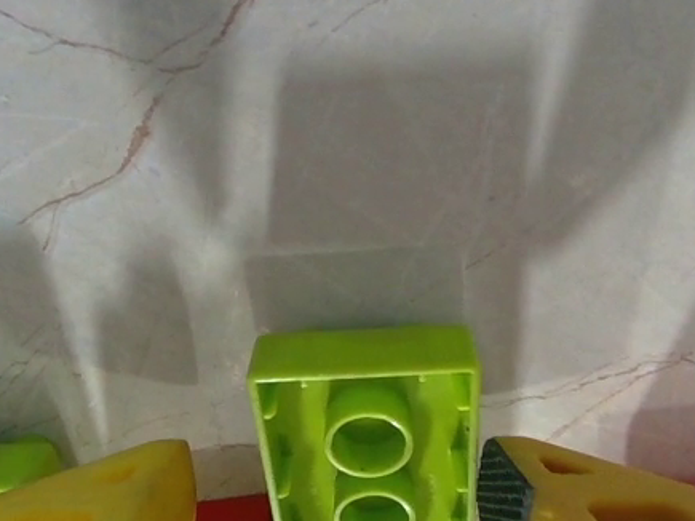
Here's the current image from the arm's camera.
How far to the side of the end effector does the upside-down green brick seen at x=368, y=385 lie? Tell me briefly. Probably 0.4 cm right.
According to the camera on the gripper, do we move up or down to point at the upside-down green brick seen at x=368, y=385? Tell me briefly. Up, in its own frame.
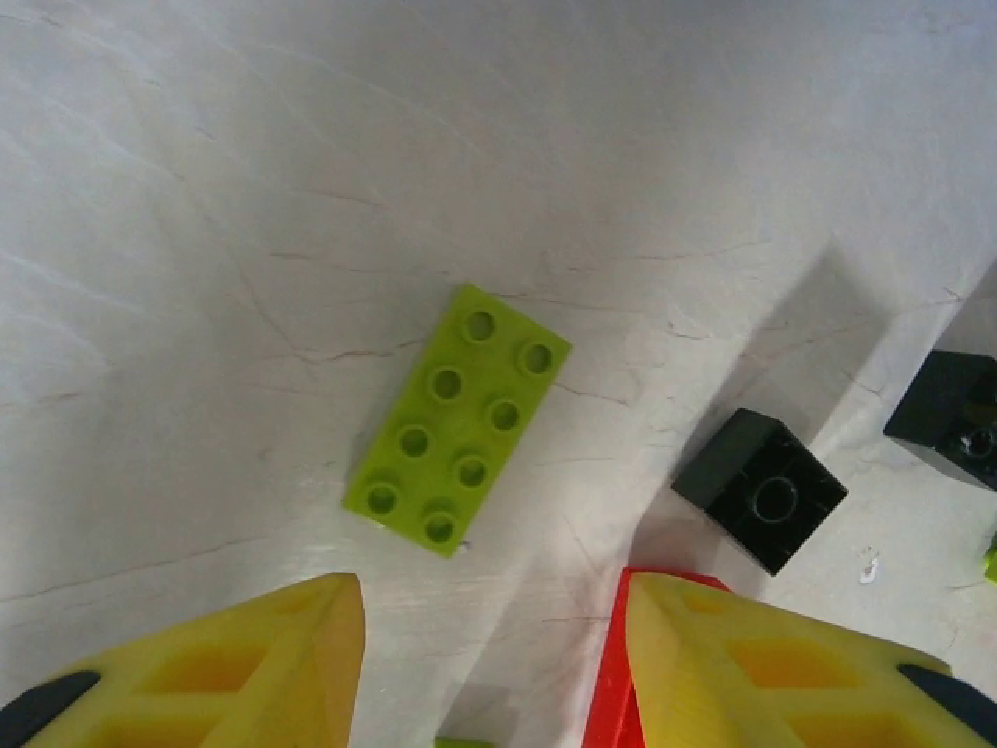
How far to the side of the end effector does the loose red brick seen at x=603, y=700 lie? Tell me briefly. Probably 3.3 cm right.
According to the camera on the gripper, do we move up or down to point at the loose red brick seen at x=603, y=700? Tell me briefly. Down, in its own frame.
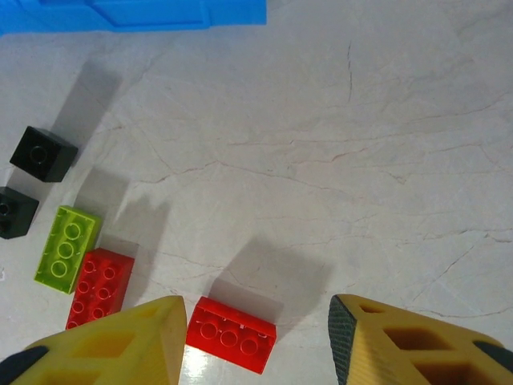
How far to the side of the end effector does the red brick seen at x=231, y=334 lie? Tell me briefly. Probably 1.8 cm left.
According to the camera on the gripper, do we move up or down to point at the red brick seen at x=231, y=334? Tell me briefly. Down, in its own frame.
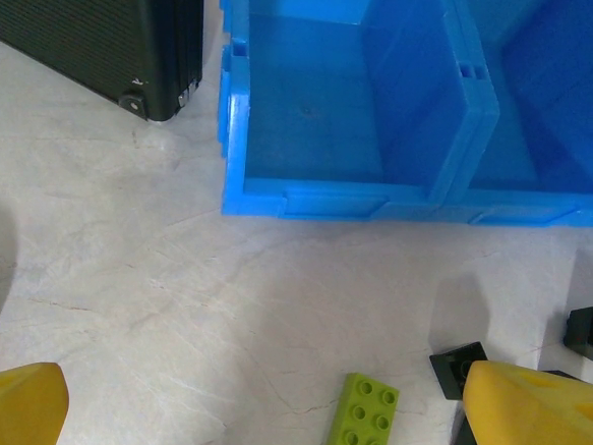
How far to the side of the end effector does the lime lego seen at x=359, y=425 lie? Tell me briefly. Probably 6.1 cm right.
According to the camera on the gripper, do we move up or down to point at the lime lego seen at x=359, y=425? Tell me briefly. Down, in its own frame.
